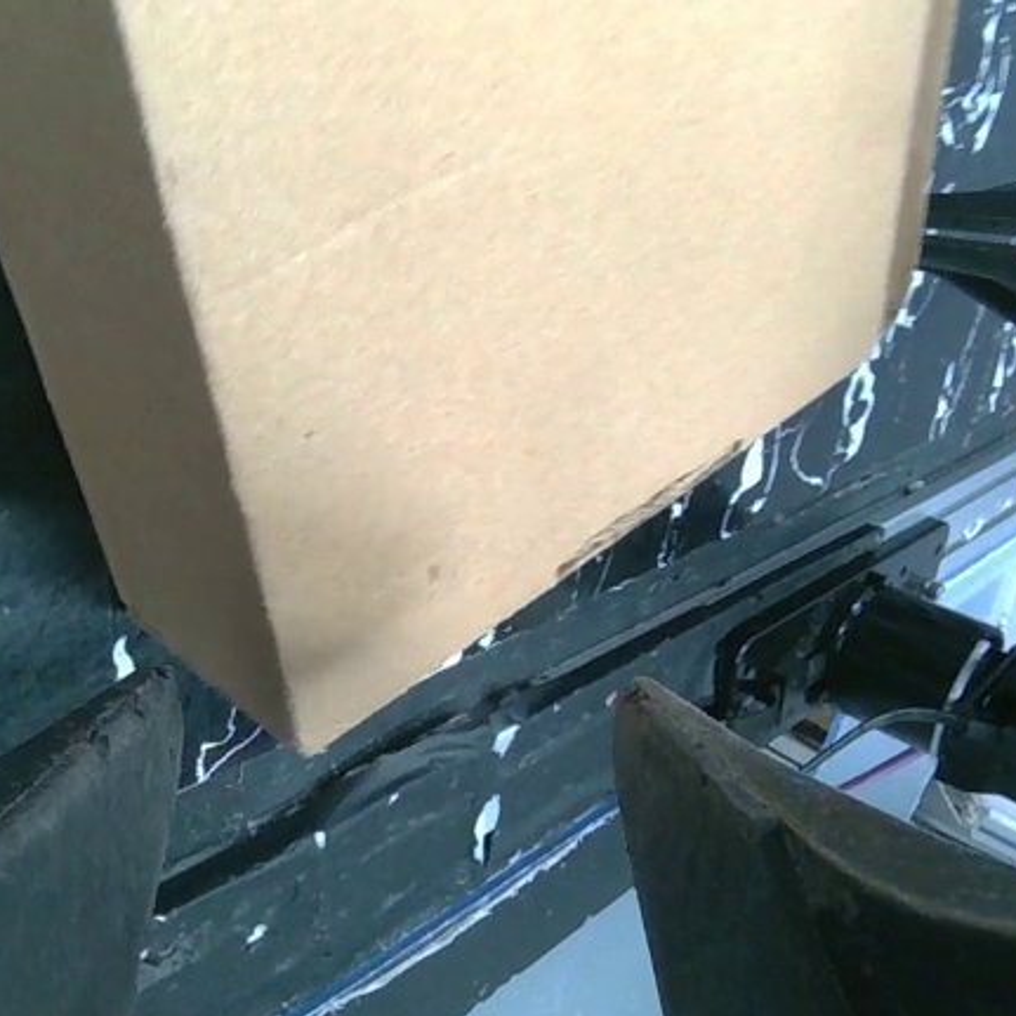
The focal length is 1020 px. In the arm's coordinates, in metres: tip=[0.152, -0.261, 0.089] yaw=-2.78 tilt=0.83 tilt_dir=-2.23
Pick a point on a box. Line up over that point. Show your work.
Box: pixel (451, 253)
Spot straight below the gripper: (336, 662)
Offset right in the image ~ 0.021 m
Offset up in the image ~ 0.058 m
Image right, in the arm's axes = (cos(yaw), sin(yaw)) = (cos(-2.78), sin(-2.78)) = (-0.935, -0.354)
Image up, in the arm's axes = (-sin(yaw), cos(yaw)) = (0.354, -0.935)
Move = offset right * image right + offset up * image up = 0.021 * (-0.935, -0.354) + 0.058 * (0.354, -0.935) = (0.001, -0.062) m
New position = tip + move = (0.152, -0.261) + (0.001, -0.062) = (0.153, -0.323) m
Distance to move = sqrt(0.001**2 + (-0.062)**2) = 0.062 m
Lined up before moving (within 0.02 m)? 0.062 >= 0.02, so no
